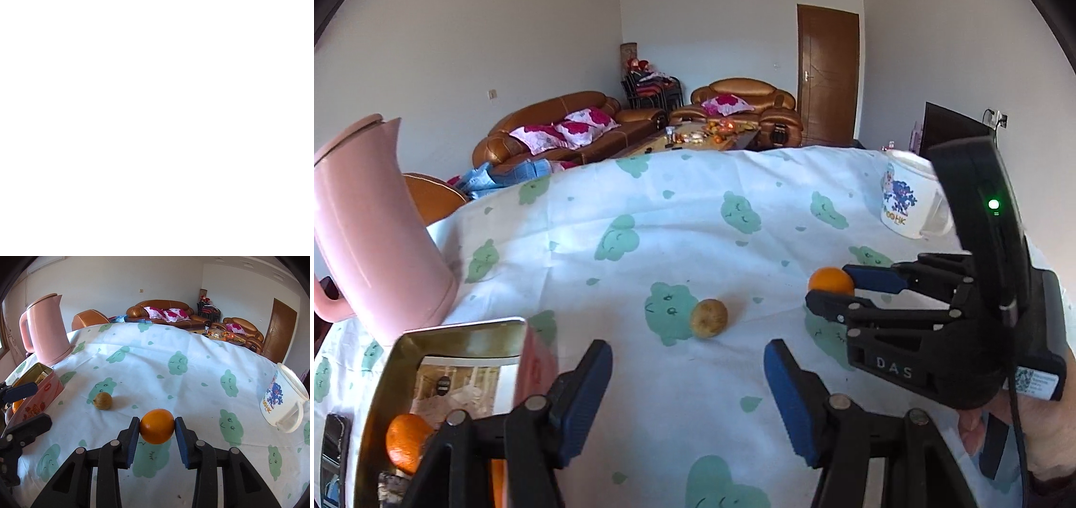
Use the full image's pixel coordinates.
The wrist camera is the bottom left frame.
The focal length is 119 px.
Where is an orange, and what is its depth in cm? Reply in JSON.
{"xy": [156, 426], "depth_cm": 10.6}
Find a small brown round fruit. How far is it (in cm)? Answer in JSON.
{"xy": [102, 400], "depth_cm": 15.2}
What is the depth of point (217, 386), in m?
0.213
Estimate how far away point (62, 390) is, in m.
0.186
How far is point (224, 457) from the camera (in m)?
0.063
